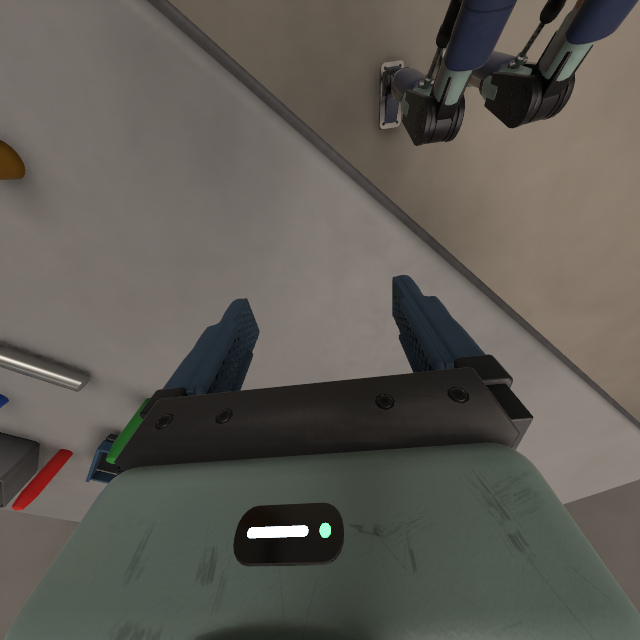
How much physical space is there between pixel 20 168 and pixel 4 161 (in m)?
0.012

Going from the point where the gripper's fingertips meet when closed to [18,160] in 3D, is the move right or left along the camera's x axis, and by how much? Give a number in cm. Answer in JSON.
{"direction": "left", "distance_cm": 25.8}

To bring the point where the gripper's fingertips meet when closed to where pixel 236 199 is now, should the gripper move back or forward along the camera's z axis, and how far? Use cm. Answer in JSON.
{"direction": "forward", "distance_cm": 6.7}

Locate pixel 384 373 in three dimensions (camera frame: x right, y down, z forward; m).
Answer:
(0.097, 0.081, 0.352)

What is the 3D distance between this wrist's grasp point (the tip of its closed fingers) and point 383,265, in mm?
136

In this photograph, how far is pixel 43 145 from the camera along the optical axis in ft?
0.643

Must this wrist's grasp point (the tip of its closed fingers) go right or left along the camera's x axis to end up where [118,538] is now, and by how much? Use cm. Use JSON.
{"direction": "left", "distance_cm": 3.8}

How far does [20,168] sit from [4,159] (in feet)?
0.038

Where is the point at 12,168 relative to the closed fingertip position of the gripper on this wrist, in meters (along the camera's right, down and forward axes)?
(-0.259, -0.118, 0.043)

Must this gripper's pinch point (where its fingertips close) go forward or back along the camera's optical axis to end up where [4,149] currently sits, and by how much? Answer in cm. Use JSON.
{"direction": "forward", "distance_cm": 3.8}

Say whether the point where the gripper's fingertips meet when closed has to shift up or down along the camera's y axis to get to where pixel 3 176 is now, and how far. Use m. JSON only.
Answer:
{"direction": "up", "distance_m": 0.110}

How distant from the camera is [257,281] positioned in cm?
26.7

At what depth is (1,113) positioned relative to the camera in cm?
18.5

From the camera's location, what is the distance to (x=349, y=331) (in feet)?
1.010

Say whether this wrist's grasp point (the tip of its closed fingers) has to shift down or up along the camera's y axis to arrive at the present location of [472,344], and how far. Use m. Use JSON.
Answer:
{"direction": "down", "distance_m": 0.018}

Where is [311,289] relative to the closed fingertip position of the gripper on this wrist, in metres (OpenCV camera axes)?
(-0.011, -0.027, 0.120)

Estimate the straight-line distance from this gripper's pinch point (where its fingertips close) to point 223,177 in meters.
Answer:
0.159

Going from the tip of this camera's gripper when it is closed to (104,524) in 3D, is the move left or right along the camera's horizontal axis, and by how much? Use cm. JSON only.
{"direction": "left", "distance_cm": 4.3}

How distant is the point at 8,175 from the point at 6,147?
2.2 centimetres

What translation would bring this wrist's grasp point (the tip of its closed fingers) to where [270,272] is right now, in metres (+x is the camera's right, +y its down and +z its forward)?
(-0.056, -0.044, 0.108)
